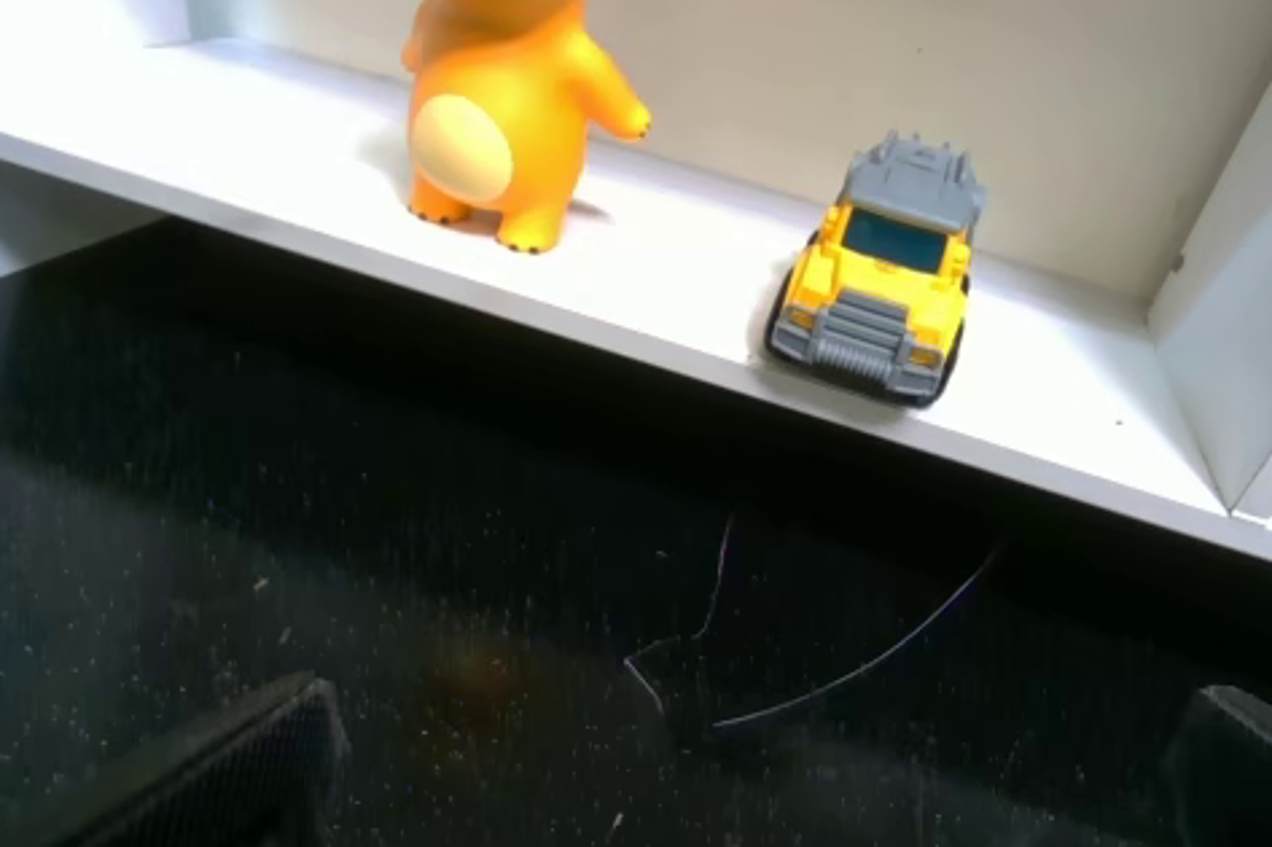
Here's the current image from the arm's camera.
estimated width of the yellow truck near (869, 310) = 0.050 m
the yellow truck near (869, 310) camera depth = 0.267 m
